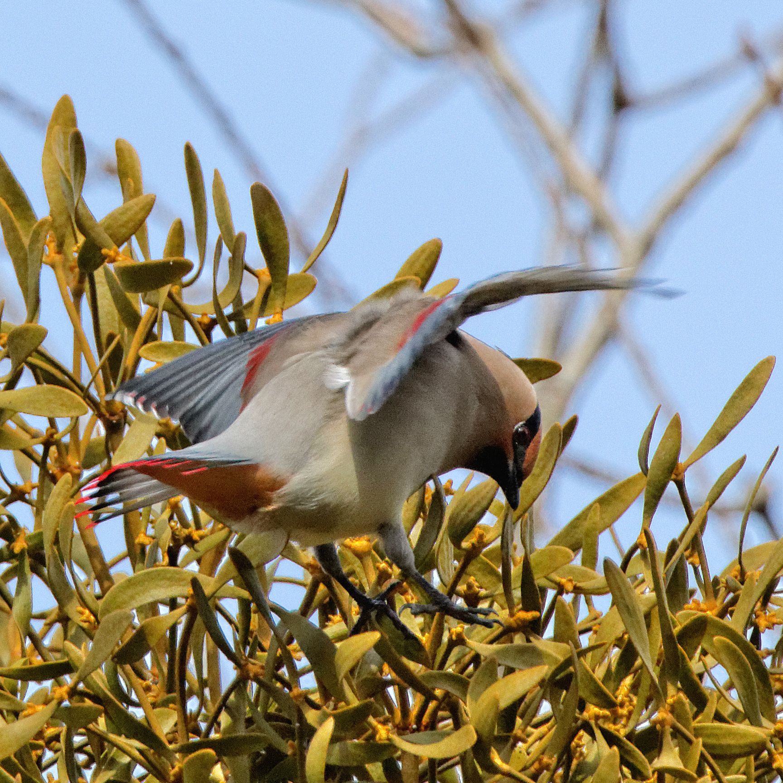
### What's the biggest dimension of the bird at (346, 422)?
175 mm

